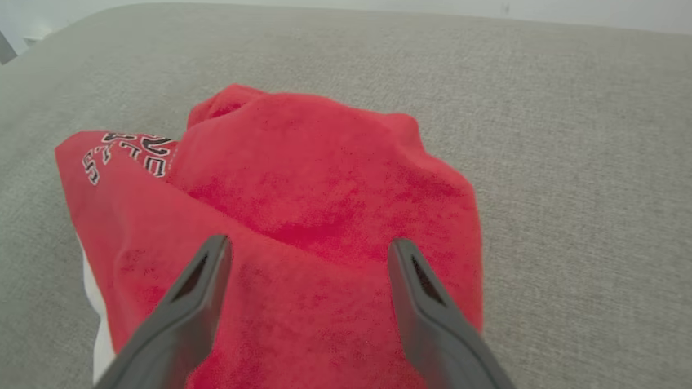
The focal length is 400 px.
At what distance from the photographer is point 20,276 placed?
20.3 cm

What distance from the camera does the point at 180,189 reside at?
5.74 inches

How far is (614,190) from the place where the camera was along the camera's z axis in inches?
8.03

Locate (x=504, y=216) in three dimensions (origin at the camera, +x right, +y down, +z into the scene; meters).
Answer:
(0.074, 0.010, 0.197)

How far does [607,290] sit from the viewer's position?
17.0 centimetres

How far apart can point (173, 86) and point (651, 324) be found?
0.32m

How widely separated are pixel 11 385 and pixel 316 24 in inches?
13.26

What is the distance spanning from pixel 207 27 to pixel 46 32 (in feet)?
3.13

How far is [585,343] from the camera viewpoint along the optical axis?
157 millimetres

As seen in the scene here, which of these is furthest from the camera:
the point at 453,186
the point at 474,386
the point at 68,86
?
the point at 68,86

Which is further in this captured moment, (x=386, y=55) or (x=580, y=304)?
(x=386, y=55)

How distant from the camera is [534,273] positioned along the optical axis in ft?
0.58

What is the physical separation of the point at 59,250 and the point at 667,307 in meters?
0.29

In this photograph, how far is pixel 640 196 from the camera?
20.1 centimetres

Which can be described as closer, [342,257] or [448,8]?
[342,257]

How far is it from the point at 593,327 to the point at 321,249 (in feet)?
0.37

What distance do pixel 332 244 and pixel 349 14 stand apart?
320 mm

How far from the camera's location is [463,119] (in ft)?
0.81

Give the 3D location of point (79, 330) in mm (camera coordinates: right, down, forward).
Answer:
(-127, 65, 181)

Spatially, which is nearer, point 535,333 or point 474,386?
point 474,386

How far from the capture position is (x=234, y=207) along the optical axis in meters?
0.14

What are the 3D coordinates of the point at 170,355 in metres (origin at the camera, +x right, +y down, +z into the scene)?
(-0.032, 0.030, 0.071)

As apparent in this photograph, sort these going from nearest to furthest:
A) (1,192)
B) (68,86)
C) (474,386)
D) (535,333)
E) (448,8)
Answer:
(474,386), (535,333), (1,192), (68,86), (448,8)
